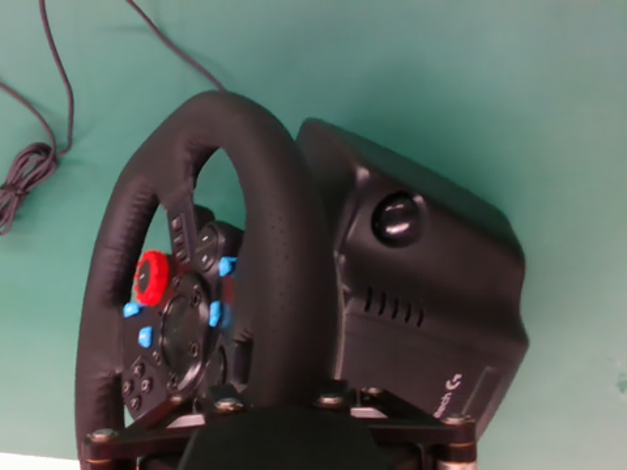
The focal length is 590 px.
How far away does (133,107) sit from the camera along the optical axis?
493 millimetres

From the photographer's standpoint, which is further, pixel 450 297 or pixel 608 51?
pixel 608 51

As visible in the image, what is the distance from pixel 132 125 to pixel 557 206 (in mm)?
342

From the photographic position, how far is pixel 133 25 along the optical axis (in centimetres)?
48.0

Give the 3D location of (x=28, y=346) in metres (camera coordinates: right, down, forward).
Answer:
(-0.278, 0.109, 0.562)

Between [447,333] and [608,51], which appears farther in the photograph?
[608,51]

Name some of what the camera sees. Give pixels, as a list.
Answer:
- loose black USB cable [18, 196]

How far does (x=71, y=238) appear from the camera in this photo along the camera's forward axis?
52.9cm

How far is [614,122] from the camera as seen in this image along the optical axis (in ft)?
1.384

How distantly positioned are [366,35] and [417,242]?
19.1cm

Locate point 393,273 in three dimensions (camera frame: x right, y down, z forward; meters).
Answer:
(0.043, 0.021, 0.322)

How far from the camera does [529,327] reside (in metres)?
0.461

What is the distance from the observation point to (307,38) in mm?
453

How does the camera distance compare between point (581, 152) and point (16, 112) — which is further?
point (16, 112)

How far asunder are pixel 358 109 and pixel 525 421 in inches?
10.95

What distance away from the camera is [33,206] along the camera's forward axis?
1.743 ft

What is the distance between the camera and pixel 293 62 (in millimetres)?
458

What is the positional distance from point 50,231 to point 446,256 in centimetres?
37.0
